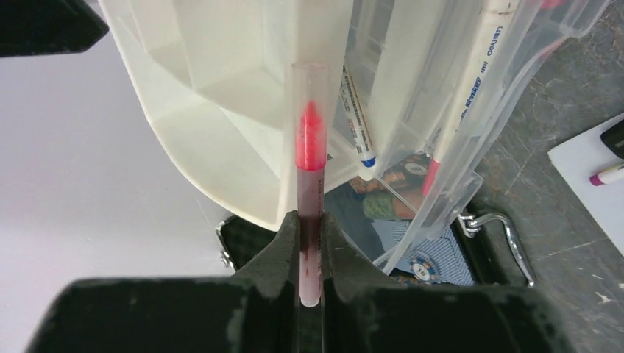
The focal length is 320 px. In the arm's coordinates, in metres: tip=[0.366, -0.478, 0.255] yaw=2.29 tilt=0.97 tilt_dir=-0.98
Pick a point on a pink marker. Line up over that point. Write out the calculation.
Pink marker: pixel (310, 84)
Where the gripper would land: (561, 79)
Error right in the image ≈ -0.005 m
Error up in the image ≈ 0.066 m
Image right, in the arm's axes = (cos(yaw), sin(yaw)) = (cos(2.29), sin(2.29)) = (-0.659, 0.752)
Image up, in the arm's axes = (-sin(yaw), cos(yaw)) = (-0.752, -0.659)
Move = error right × image right + error up × image up = -0.005 × (-0.659, 0.752) + 0.066 × (-0.752, -0.659) = (-0.046, -0.047) m
Goal = tip + move = (0.366, -0.478) + (-0.046, -0.047) = (0.320, -0.525) m
Length of the move = √((-0.046)² + (-0.047)²) = 0.066 m
Lined up before the move (within 0.02 m)? 0.066 ≥ 0.02, so no
